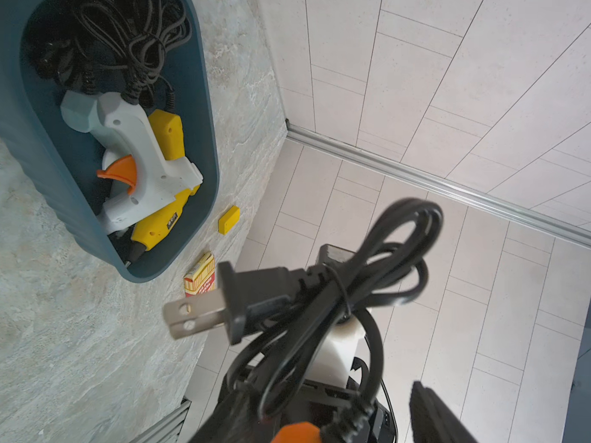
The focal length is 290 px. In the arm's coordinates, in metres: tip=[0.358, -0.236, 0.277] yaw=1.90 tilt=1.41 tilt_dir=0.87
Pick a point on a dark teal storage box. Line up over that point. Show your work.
Dark teal storage box: pixel (2, 13)
Where the gripper would land: left of the image
Offset right in the image ≈ 0.102 m
Offset up in the image ≈ -0.032 m
Image right, in the arm's axes = (cos(yaw), sin(yaw)) = (cos(1.90), sin(1.90)) = (-0.323, 0.946)
Image up, in the arm's axes = (-sin(yaw), cos(yaw)) = (-0.946, -0.323)
Move = offset right * image right + offset up * image up = 0.102 * (-0.323, 0.946) + (-0.032) * (-0.946, -0.323) = (-0.003, 0.107) m
Goal = tip + move = (0.358, -0.236) + (-0.003, 0.107) = (0.355, -0.129) m
Distance to move = sqrt((-0.003)^2 + 0.107^2) = 0.107 m
Lined up before the move (within 0.02 m)? 0.107 >= 0.02, so no
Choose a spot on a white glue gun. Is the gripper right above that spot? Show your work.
White glue gun: pixel (102, 116)
Where the gripper would land: left of the image
Offset right in the image ≈ 0.084 m
Offset up in the image ≈ -0.095 m
Image right, in the arm's axes = (cos(yaw), sin(yaw)) = (cos(1.90), sin(1.90)) = (-0.323, 0.946)
Image up, in the arm's axes = (-sin(yaw), cos(yaw)) = (-0.946, -0.323)
Move = offset right * image right + offset up * image up = 0.084 * (-0.323, 0.946) + (-0.095) * (-0.946, -0.323) = (0.063, 0.110) m
Goal = tip + move = (0.358, -0.236) + (0.063, 0.110) = (0.421, -0.126) m
Distance to move = sqrt(0.063^2 + 0.110^2) = 0.127 m
Lined up (within 0.02 m)? 0.127 >= 0.02, so no
